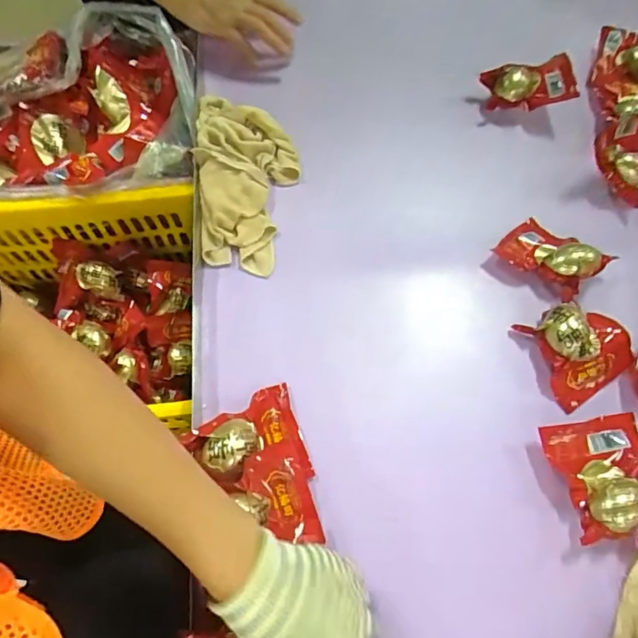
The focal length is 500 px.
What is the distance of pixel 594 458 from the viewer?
47.4cm

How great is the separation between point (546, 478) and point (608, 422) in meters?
0.080

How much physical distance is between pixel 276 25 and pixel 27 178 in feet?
1.233

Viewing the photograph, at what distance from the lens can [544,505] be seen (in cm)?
47.6

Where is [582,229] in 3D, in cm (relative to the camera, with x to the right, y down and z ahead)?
(33.1, -11.3, 62.7)

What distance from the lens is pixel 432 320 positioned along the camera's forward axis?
555 mm

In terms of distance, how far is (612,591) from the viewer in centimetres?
44.0

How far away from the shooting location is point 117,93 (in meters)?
0.647

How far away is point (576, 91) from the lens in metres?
0.630

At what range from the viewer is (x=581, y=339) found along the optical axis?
0.499m

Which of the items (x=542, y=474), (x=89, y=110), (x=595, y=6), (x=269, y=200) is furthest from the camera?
(x=595, y=6)

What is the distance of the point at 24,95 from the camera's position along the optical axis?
663 mm

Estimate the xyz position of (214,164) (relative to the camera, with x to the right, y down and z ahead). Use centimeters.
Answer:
(-12.3, -18.1, 58.5)

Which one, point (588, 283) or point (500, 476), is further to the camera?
point (588, 283)

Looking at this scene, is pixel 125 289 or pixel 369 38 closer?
pixel 125 289

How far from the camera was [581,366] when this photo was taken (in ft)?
1.653

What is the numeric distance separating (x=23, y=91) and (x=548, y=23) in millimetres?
1022

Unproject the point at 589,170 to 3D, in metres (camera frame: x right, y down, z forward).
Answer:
(0.332, -0.182, 0.613)

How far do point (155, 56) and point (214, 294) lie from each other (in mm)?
398

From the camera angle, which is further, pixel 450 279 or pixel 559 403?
pixel 450 279

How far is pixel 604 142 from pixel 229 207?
0.445 m

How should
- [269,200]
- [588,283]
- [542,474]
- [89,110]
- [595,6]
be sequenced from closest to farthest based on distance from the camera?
[542,474]
[588,283]
[269,200]
[89,110]
[595,6]

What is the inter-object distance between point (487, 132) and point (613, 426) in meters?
0.398
